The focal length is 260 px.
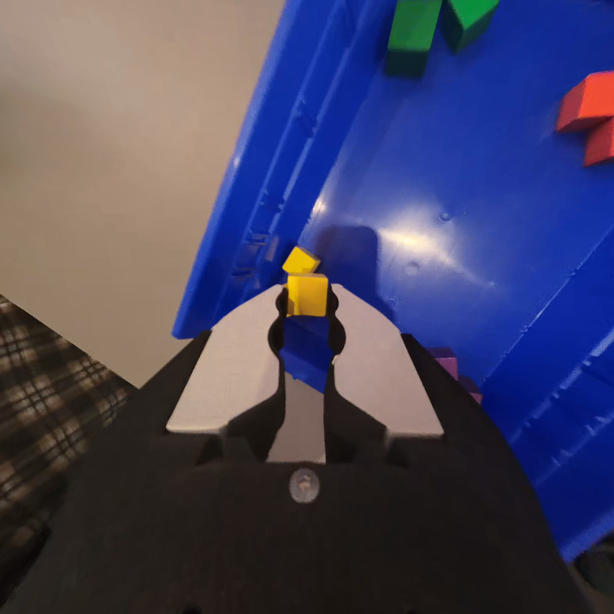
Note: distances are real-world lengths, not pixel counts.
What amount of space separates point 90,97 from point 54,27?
67mm

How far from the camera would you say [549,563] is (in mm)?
43

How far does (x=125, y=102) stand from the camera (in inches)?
9.15

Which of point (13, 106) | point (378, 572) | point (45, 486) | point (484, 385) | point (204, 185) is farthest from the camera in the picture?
point (45, 486)

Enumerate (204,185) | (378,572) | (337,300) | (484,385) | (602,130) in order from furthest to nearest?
(204,185), (484,385), (602,130), (337,300), (378,572)

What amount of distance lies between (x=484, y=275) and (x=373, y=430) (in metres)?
0.17

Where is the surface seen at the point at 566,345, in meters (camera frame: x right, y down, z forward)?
(0.155, 0.023, 0.154)

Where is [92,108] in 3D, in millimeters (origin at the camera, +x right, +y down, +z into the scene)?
(-201, -186, 242)

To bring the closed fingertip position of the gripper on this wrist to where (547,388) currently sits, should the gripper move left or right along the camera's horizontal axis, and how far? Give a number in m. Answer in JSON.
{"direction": "right", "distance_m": 0.143}

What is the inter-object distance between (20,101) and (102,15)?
0.416 feet

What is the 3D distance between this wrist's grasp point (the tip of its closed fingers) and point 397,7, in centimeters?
17.2

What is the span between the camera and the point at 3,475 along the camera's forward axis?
0.986 feet

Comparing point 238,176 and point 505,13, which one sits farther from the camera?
point 505,13

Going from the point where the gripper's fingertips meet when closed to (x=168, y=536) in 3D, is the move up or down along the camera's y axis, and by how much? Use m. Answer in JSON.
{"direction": "down", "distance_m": 0.047}

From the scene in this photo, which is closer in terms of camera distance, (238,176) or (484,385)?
(238,176)

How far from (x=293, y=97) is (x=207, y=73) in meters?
0.15

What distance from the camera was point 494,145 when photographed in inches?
6.72

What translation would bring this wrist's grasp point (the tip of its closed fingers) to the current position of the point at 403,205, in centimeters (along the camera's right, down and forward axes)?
(7.2, -6.7, 4.8)

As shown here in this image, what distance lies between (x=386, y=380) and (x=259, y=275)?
0.13m

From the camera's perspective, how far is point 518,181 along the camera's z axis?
0.17 metres

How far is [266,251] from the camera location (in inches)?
7.03

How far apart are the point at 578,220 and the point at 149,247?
34.5cm

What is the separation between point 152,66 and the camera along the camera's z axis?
0.22 metres

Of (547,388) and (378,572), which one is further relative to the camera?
(547,388)

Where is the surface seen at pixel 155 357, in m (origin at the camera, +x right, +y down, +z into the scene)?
(-0.167, 0.056, 0.284)

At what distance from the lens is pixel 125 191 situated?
0.25m

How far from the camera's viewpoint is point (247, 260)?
0.16 m
